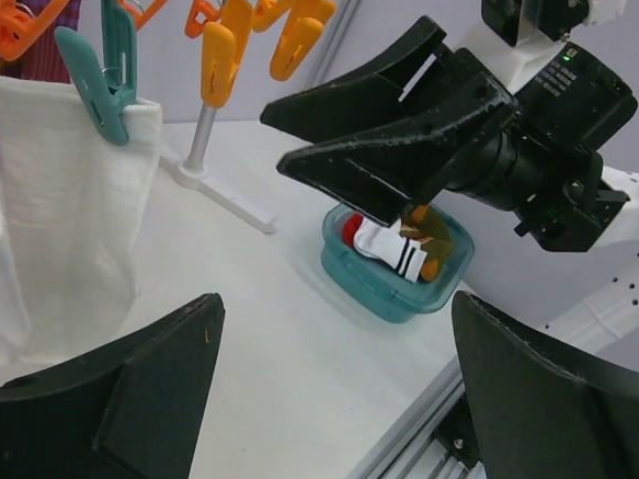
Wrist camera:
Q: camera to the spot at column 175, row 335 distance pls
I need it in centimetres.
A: approximately 10.9cm
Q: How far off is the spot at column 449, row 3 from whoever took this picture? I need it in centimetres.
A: approximately 84.5cm
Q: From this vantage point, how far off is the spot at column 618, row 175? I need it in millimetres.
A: approximately 359mm
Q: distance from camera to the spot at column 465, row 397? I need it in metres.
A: approximately 0.656m
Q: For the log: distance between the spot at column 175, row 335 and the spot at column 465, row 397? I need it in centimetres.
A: approximately 64.8cm
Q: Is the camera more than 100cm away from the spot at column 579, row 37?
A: nope
